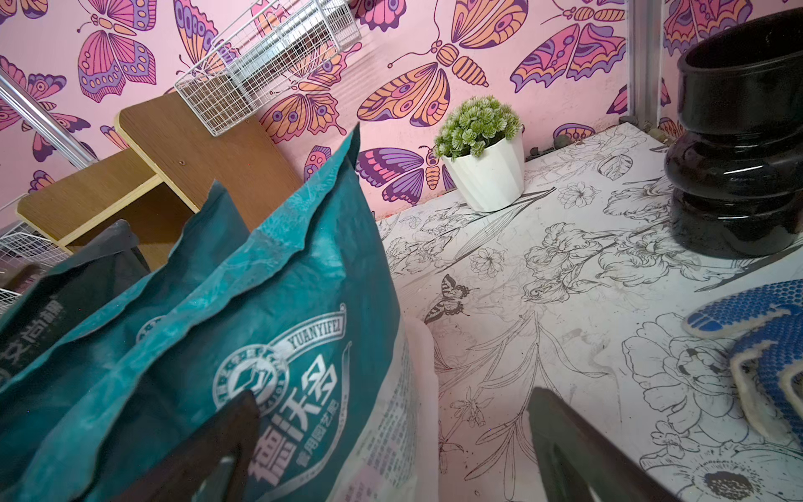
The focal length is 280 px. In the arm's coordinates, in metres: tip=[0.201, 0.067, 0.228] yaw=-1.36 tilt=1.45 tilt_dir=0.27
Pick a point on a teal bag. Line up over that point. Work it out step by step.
Teal bag: pixel (285, 328)
Going straight down, the gripper lands: below the image
Offset right in the image ≈ -0.029 m
Offset up in the image ≈ 0.017 m
Image right, in the arm's axes = (cos(yaw), sin(yaw)) = (cos(-1.36), sin(-1.36)) = (0.209, -0.978)
Image up, in the arm's axes = (-sin(yaw), cos(yaw)) = (0.978, 0.209)
Move = offset right · image right + offset up · image up = -0.029 · (0.209, -0.978) + 0.017 · (0.978, 0.209) = (0.011, 0.032) m
Target = tip + move = (0.201, 0.067) + (0.011, 0.032) = (0.212, 0.099) m
Length of the move = √(0.011² + 0.032²) = 0.034 m
Lined up before the move (within 0.02 m)? 0.034 ≥ 0.02, so no
